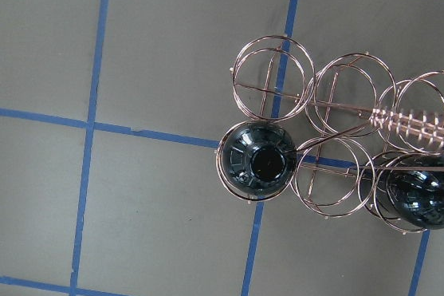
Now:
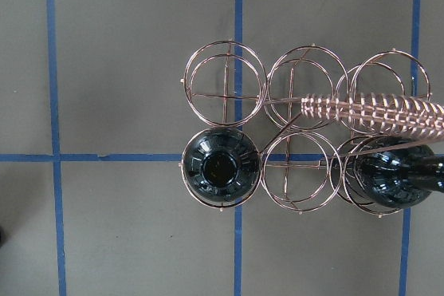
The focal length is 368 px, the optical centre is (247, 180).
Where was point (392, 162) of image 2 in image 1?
[431, 183]
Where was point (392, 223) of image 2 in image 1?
[409, 242]
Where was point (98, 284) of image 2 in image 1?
[112, 255]
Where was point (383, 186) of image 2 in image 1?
[415, 204]
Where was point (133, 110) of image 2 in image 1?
[173, 90]
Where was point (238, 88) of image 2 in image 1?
[280, 84]
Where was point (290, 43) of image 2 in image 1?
[338, 47]
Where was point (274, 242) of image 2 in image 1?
[290, 242]
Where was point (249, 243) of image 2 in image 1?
[265, 239]
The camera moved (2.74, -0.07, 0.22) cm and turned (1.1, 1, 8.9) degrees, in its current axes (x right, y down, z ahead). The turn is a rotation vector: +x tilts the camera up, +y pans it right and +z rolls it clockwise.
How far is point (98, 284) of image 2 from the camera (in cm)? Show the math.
Match in image 1: (112, 255)
Lens distortion: small
Corrected for the turn = (112, 255) rotated by (-1.1, -1, -8.9) degrees = (118, 284)
Disparity in x = 118 − 98 = 20 px
Pixels from centre = 118 − 247 = -129 px
Depth = (focal length × move right − pixels from centre × move ahead) / disparity = (368 × 2.74 − (-129) × 0.22) / 20 = (1008.32 − (-28.38)) / 20 = 1036.7 / 20 = 51.8 cm
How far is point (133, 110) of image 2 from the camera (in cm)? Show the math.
Match in image 1: (173, 90)
Lens distortion: small
Corrected for the turn = (173, 90) rotated by (-1.1, -1, -8.9) degrees = (154, 110)
Disparity in x = 154 − 133 = 21 px
Pixels from centre = 154 − 247 = -93 px
Depth = (focal length × move right − pixels from centre × move ahead) / disparity = (368 × 2.74 − (-93) × 0.22) / 21 = (1008.32 − (-20.46)) / 21 = 1028.78 / 21 = 49.0 cm
